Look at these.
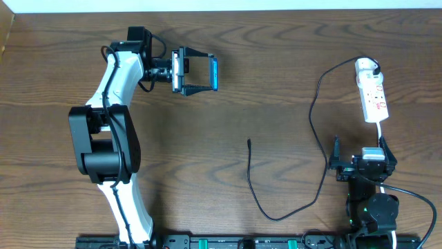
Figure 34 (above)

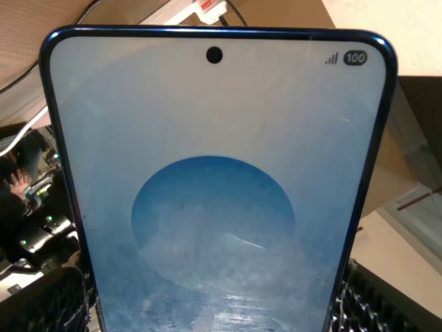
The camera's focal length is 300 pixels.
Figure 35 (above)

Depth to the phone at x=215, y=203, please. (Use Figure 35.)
8.1 centimeters.
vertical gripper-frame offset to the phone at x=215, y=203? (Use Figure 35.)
2.7 centimeters up.
